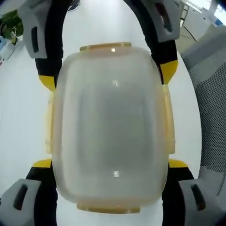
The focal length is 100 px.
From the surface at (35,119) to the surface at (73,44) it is 8.1 inches.
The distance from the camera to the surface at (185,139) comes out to 5.3 inches.
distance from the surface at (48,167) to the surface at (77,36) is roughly 12.0 inches
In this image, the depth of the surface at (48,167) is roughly 2.7 inches.
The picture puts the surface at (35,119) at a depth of 6.5 inches.
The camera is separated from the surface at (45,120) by 6.4 inches.
